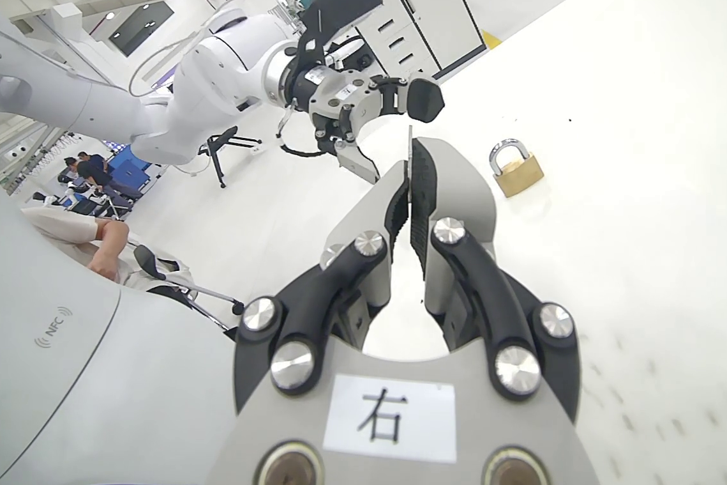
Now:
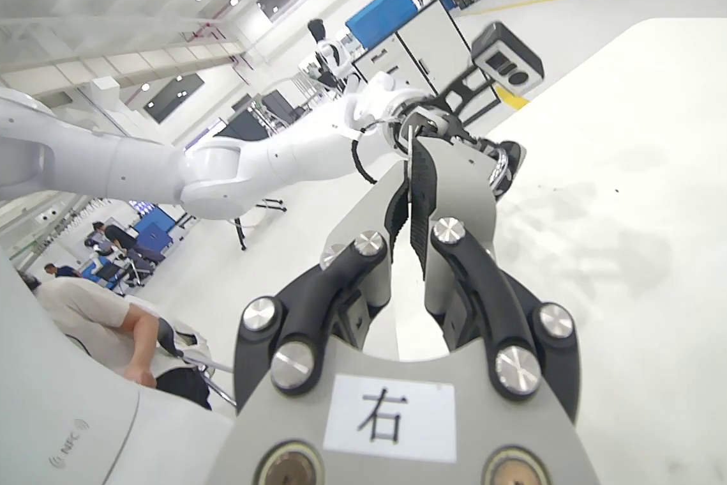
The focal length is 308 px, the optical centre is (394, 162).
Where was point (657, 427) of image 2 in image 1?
[568, 303]
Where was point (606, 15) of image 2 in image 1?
out of view
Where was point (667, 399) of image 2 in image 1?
[580, 282]
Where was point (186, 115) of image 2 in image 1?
[155, 48]
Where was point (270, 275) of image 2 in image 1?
[251, 213]
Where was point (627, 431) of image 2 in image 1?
hidden
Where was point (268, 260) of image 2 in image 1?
[248, 198]
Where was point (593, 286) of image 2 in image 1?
[533, 196]
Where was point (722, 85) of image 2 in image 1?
[682, 24]
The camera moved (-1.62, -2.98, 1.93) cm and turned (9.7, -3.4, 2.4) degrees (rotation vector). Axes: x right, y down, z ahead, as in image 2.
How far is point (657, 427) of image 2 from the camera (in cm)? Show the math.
Same point in image 1: (568, 303)
Lens distortion: too large to triangulate
Depth by eye ≈ 16.4 cm
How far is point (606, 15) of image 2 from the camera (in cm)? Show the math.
Same point in image 1: out of view, so can't triangulate
Depth by eye ≈ 223.9 cm
